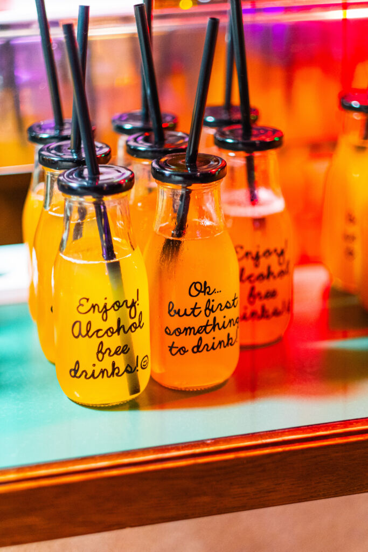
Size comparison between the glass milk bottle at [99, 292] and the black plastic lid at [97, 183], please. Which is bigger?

glass milk bottle

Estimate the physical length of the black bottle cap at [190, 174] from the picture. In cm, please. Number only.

4

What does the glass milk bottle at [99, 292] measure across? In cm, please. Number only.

6

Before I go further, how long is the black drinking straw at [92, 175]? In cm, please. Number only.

21

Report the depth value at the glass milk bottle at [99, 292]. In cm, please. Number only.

55

